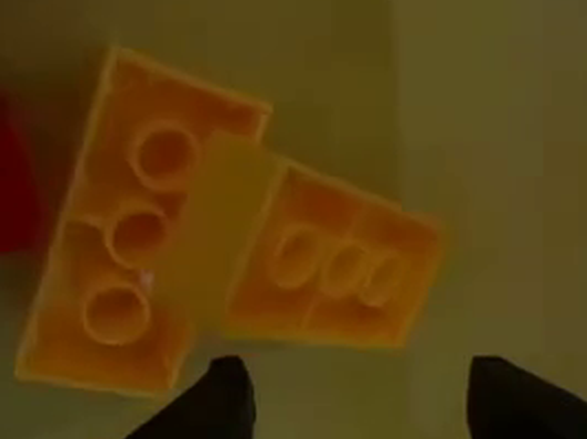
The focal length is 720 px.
Relative to the camera, the yellow block near (299, 263) sits at a depth of 5.3 inches.
The span of the yellow block near (299, 263) from edge to edge is 1.3 inches.
